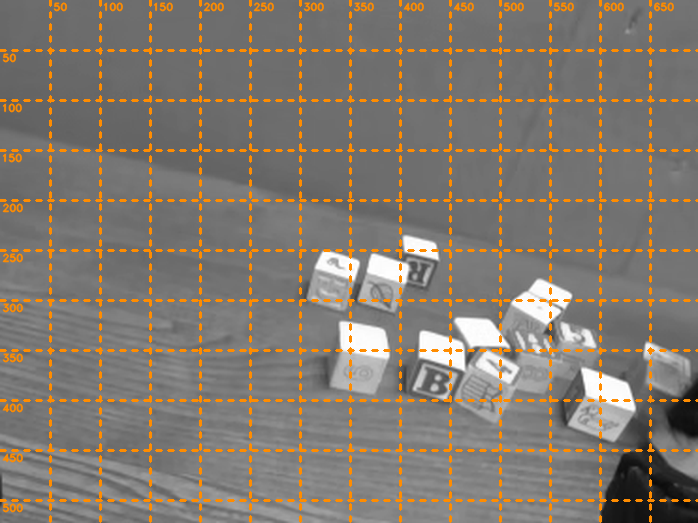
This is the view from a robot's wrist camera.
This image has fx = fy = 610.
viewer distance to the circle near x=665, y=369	0.447 metres.
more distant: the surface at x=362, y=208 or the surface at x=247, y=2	The surface at x=362, y=208.
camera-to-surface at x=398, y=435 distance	0.360 metres.
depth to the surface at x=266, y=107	0.608 metres.
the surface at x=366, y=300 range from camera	0.472 metres.
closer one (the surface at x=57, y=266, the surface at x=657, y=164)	The surface at x=57, y=266.
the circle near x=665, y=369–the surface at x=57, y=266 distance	0.431 metres.
